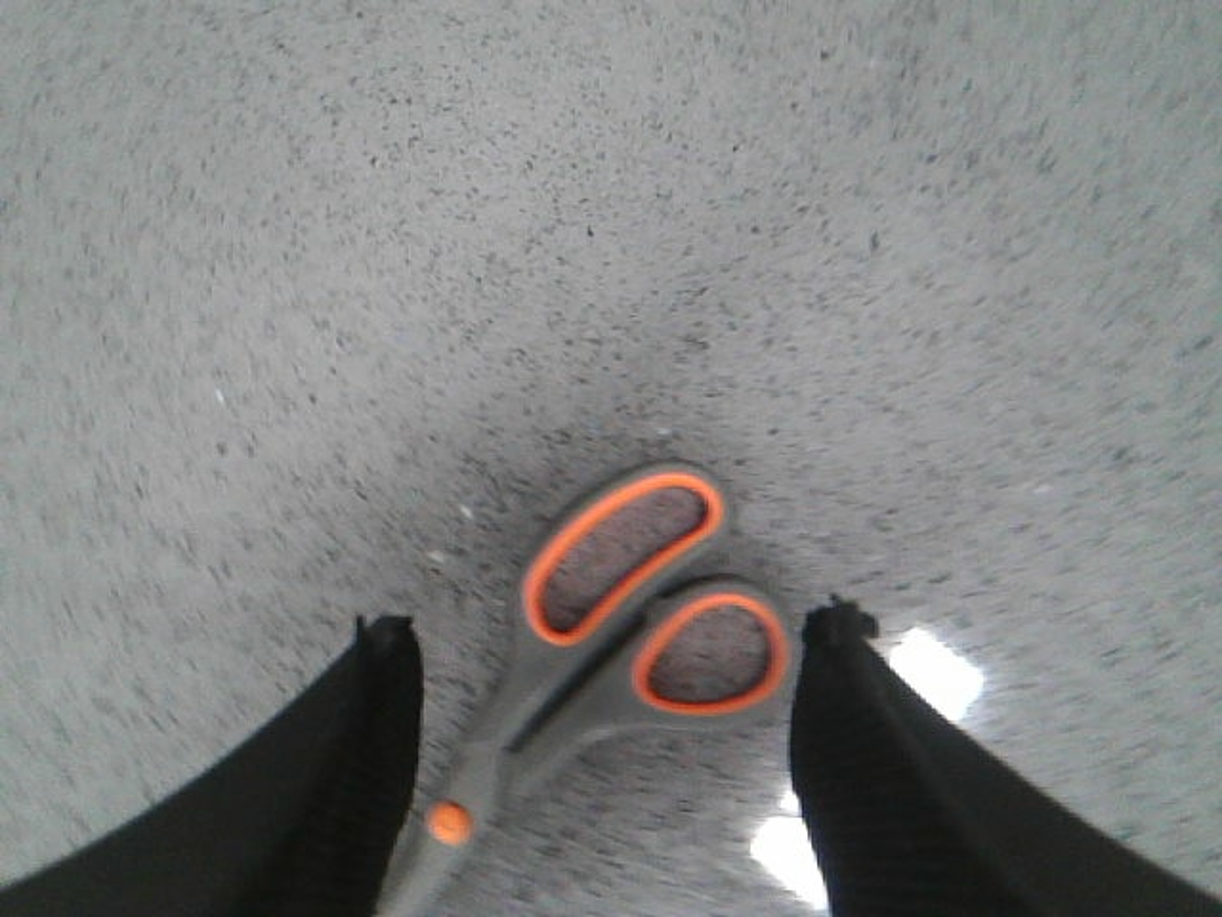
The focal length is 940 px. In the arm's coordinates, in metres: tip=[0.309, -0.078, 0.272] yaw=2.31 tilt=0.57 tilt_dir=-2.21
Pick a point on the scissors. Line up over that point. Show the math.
Scissors: at (623, 623)
Where the gripper would land: (660, 648)
Offset right in the image ≈ -0.010 m
Offset up in the image ≈ 0.007 m
Image right, in the arm's axes = (cos(yaw), sin(yaw)) = (cos(2.31), sin(2.31)) = (-0.674, 0.739)
Image up, in the arm's axes = (-sin(yaw), cos(yaw)) = (-0.739, -0.674)
Move = offset right * image right + offset up * image up = -0.010 * (-0.674, 0.739) + 0.007 * (-0.739, -0.674) = (0.002, -0.012) m
Goal = tip + move = (0.309, -0.078) + (0.002, -0.012) = (0.311, -0.090) m
Distance to move = sqrt(0.002^2 + (-0.012)^2) = 0.012 m
Already lined up (within 0.02 m)? 0.012 < 0.02, so yes
